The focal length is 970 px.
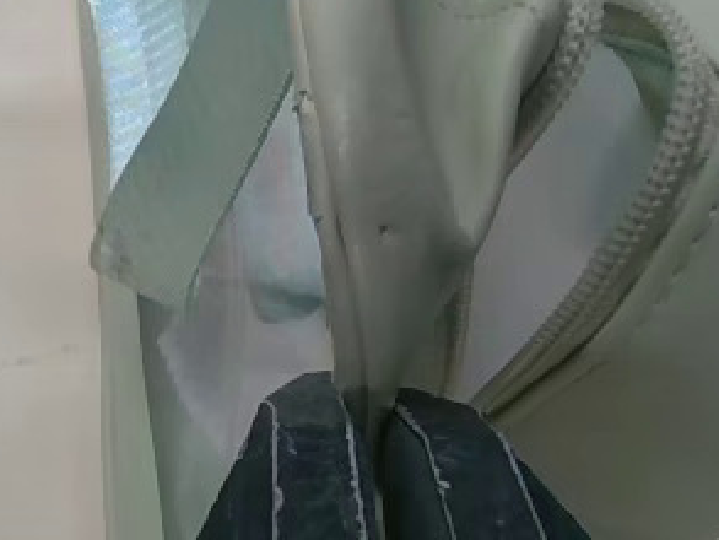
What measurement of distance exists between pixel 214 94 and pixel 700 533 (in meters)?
0.088

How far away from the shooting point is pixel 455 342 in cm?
9.8

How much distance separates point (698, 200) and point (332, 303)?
0.120 feet

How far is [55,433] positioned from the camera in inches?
8.93

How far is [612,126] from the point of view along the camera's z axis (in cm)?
10.3

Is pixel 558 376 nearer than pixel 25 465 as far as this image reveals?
Yes

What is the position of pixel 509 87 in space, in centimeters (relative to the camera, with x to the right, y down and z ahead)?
(1.4, -1.7, 9.3)

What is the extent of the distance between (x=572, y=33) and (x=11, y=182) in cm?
20.3

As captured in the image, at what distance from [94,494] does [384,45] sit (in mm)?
163

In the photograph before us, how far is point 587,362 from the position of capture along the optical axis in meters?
0.102

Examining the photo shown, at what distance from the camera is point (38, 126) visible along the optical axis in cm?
27.5

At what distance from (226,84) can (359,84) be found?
0.115ft

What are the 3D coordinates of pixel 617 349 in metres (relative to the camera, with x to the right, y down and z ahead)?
(0.026, 0.008, 0.102)

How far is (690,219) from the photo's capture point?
0.096 metres

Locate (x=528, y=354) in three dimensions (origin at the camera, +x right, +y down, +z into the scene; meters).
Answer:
(0.017, 0.009, 0.099)

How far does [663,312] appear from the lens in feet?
0.331

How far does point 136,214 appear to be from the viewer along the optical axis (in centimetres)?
15.2

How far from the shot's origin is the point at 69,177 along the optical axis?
0.269m

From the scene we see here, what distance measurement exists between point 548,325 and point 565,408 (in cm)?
1.4
